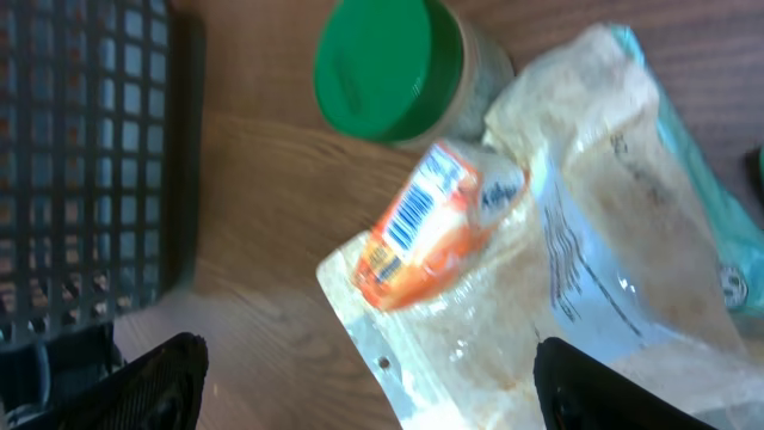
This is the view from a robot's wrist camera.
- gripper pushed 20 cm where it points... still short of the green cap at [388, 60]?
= No
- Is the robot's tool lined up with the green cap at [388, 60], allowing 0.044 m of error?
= No
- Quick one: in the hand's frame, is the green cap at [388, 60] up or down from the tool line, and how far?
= 6.3 cm up
